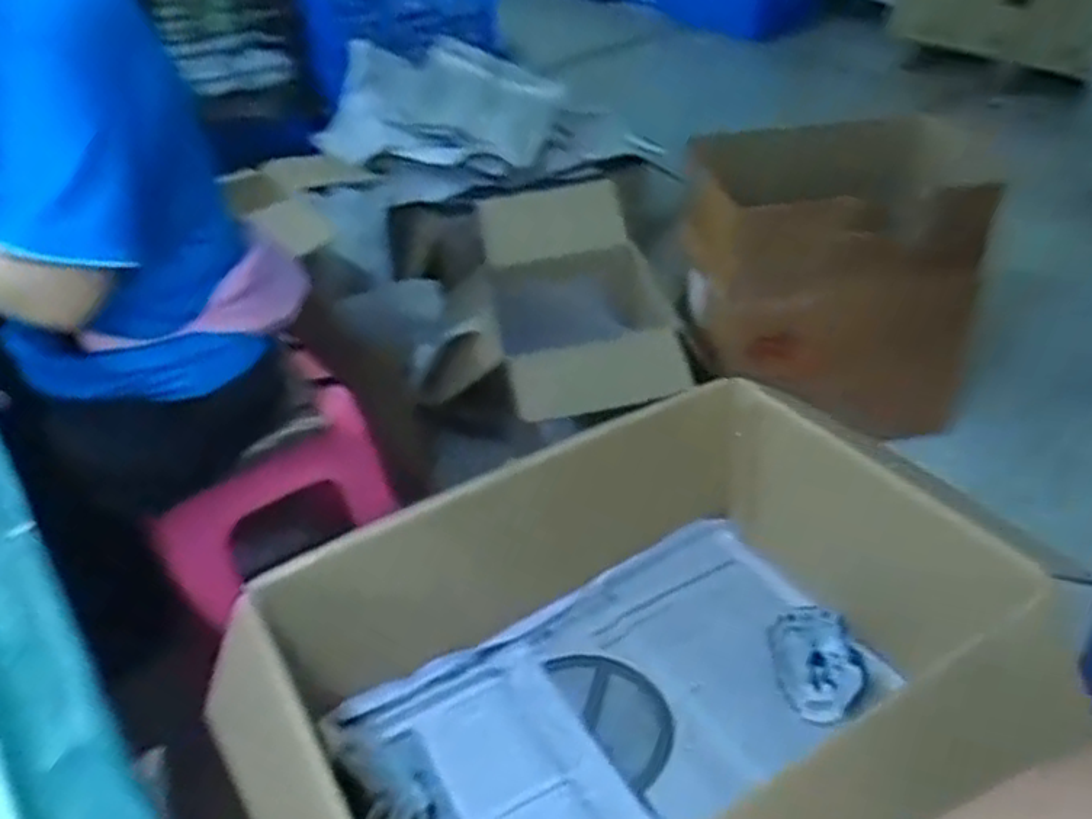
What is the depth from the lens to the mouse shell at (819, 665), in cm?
82.7
